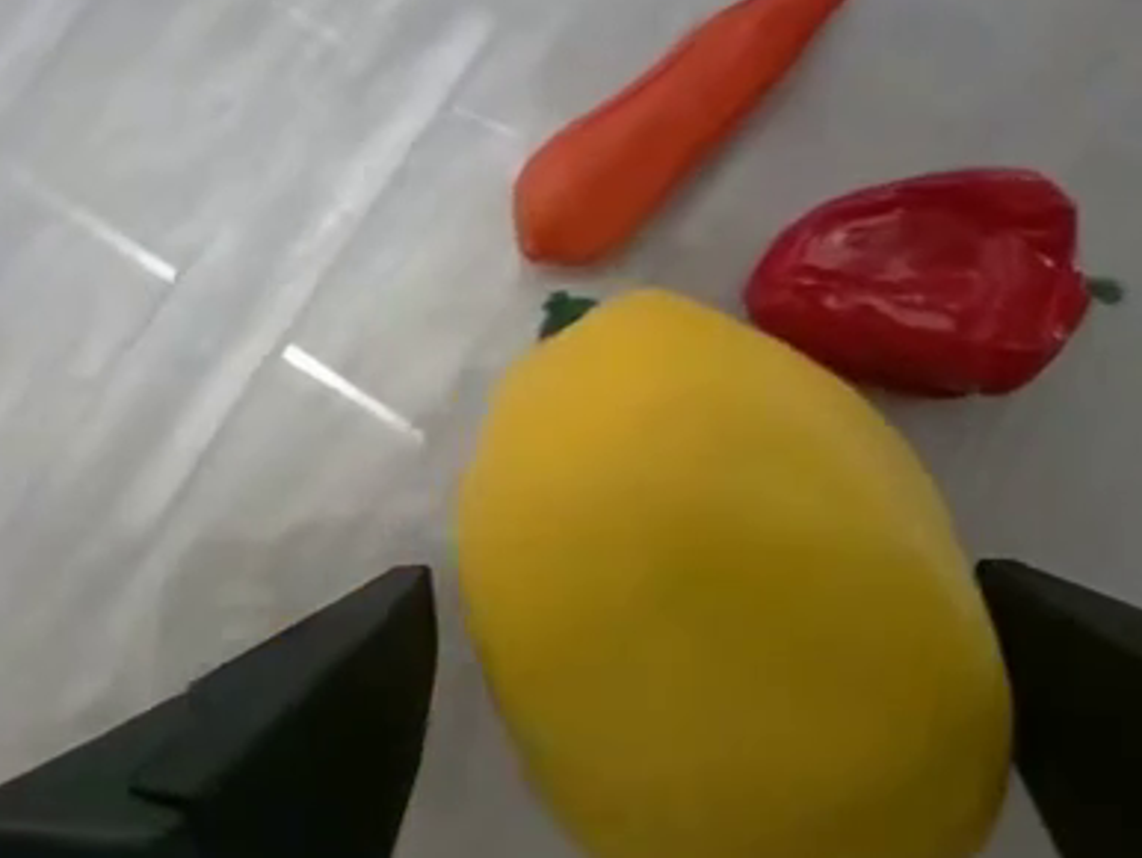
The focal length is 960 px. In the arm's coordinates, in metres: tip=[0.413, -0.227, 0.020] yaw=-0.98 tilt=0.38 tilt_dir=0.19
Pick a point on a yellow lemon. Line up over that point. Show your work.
Yellow lemon: at (735, 616)
Spot straight below the gripper: (697, 614)
Offset right in the image ≈ -0.005 m, ignoring height (the point only appears right of the landing spot because of the viewpoint)
Offset up in the image ≈ 0.006 m
Image right, in the arm's axes = (cos(yaw), sin(yaw)) = (cos(-0.98), sin(-0.98)) = (0.557, -0.830)
Image up, in the arm's axes = (-sin(yaw), cos(yaw)) = (0.830, 0.557)
Move = offset right × image right + offset up × image up = -0.005 × (0.557, -0.830) + 0.006 × (0.830, 0.557) = (0.002, 0.007) m
Goal = tip + move = (0.413, -0.227) + (0.002, 0.007) = (0.415, -0.220) m
Length of the move = √(0.002² + 0.007²) = 0.007 m
Lined up before the move (within 0.02 m)? 0.007 < 0.02, so yes
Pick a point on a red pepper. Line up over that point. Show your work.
Red pepper: at (921, 279)
Spot straight below the gripper: (697, 614)
Offset right in the image ≈ 0.024 m
Offset up in the image ≈ 0.037 m
Image right, in the arm's axes = (cos(yaw), sin(yaw)) = (cos(-0.98), sin(-0.98)) = (0.557, -0.830)
Image up, in the arm's axes = (-sin(yaw), cos(yaw)) = (0.830, 0.557)
Move = offset right × image right + offset up × image up = 0.024 × (0.557, -0.830) + 0.037 × (0.830, 0.557) = (0.044, 0.001) m
Goal = tip + move = (0.413, -0.227) + (0.044, 0.001) = (0.457, -0.226) m
Length of the move = √(0.044² + 0.001²) = 0.044 m
Lined up before the move (within 0.02 m)? 0.044 ≥ 0.02, so no
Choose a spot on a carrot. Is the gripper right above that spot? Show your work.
Carrot: at (678, 107)
Spot straight below the gripper: (697, 614)
Offset right in the image ≈ -0.001 m
Offset up in the image ≈ 0.060 m
Image right, in the arm's axes = (cos(yaw), sin(yaw)) = (cos(-0.98), sin(-0.98)) = (0.557, -0.830)
Image up, in the arm's axes = (-sin(yaw), cos(yaw)) = (0.830, 0.557)
Move = offset right × image right + offset up × image up = -0.001 × (0.557, -0.830) + 0.060 × (0.830, 0.557) = (0.049, 0.034) m
Goal = tip + move = (0.413, -0.227) + (0.049, 0.034) = (0.462, -0.193) m
Length of the move = √(0.049² + 0.034²) = 0.060 m
Lined up (within 0.02 m)? 0.060 ≥ 0.02, so no
